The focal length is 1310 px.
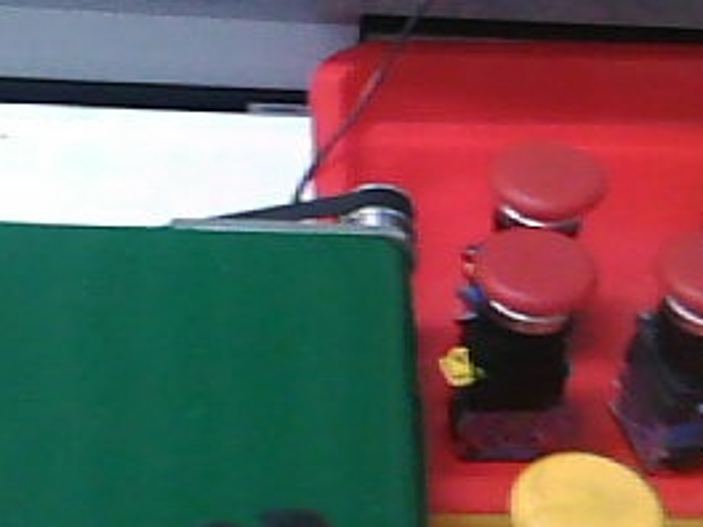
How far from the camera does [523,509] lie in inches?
13.27

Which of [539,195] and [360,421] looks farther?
[539,195]

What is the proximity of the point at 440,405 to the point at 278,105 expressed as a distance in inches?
7.46

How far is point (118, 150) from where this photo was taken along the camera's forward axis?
1.835 ft

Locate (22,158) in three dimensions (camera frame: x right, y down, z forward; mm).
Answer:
(-140, -45, 551)

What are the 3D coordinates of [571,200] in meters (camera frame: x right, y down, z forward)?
(0.071, -0.020, 0.433)

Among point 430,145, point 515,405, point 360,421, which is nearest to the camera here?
point 360,421

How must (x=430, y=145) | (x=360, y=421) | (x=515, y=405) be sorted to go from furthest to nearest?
(x=430, y=145), (x=515, y=405), (x=360, y=421)

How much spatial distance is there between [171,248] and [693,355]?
0.544 ft

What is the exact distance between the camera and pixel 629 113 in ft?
1.93

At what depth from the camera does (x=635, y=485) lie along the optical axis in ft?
1.13

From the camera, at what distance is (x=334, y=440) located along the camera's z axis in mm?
360

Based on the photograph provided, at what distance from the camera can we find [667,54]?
0.57m

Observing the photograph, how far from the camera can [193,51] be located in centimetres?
57.9

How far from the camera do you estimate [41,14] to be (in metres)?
0.56

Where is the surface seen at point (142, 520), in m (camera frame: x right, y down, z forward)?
(-0.054, 0.066, 0.334)

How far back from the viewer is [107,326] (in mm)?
385

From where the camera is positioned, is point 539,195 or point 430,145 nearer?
point 539,195

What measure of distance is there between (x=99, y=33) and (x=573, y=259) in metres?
0.26

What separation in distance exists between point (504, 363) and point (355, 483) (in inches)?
3.47

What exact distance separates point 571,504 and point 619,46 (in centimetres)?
28.9

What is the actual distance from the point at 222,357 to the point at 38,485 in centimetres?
6.8
